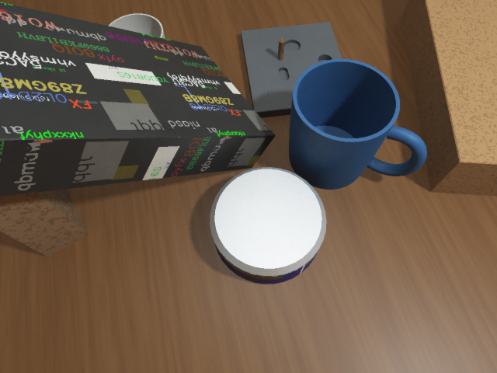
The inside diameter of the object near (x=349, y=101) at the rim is 0.069 m.
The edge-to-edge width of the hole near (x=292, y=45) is 0.017 m.
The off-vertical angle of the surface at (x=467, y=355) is 90 deg.
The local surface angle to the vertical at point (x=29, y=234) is 0 deg.
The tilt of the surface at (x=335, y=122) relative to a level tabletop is 85 deg.
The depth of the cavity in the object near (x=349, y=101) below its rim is 0.075 m.
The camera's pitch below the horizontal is 63 deg.
